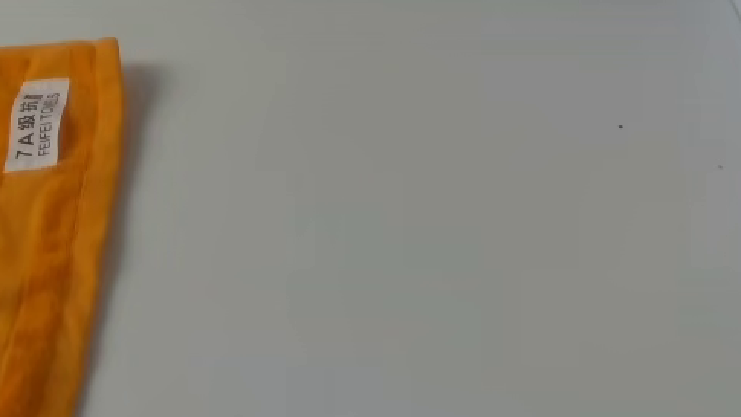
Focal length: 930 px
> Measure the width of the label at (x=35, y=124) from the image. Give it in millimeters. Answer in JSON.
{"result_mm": 27}
